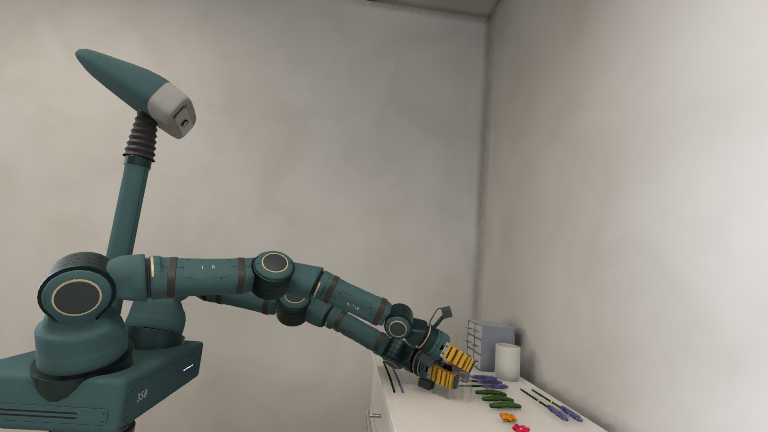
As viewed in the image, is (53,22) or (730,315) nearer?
(730,315)

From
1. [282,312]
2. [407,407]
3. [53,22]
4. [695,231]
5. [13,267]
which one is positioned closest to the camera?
[695,231]

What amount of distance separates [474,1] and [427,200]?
41.35 inches

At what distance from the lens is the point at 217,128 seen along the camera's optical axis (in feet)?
5.632

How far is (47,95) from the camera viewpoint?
1666 mm

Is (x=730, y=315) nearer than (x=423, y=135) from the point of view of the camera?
Yes

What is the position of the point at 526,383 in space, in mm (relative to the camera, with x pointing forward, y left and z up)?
(1111, -441, -518)

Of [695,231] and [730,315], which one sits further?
[695,231]

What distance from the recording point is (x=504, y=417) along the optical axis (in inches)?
30.69

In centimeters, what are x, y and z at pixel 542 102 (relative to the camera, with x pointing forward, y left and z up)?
(126.7, -56.0, 40.1)

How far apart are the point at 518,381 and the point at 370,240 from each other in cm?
85.7

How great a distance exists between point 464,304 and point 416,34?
4.600 ft

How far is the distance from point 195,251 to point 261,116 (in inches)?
27.73

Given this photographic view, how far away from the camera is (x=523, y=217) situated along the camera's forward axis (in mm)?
1322

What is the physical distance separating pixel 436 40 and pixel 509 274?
1.274 m

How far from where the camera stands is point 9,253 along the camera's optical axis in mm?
1553

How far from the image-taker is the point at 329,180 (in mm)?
1729

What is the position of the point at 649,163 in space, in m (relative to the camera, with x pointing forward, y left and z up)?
(0.769, -0.569, 0.112)

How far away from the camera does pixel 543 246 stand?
116.2 centimetres

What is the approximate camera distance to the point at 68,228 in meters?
1.590

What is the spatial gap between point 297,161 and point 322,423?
118.9 centimetres

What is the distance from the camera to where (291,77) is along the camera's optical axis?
5.867 ft

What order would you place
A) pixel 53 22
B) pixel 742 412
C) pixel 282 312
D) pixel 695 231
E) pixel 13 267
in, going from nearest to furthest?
pixel 742 412, pixel 695 231, pixel 282 312, pixel 13 267, pixel 53 22
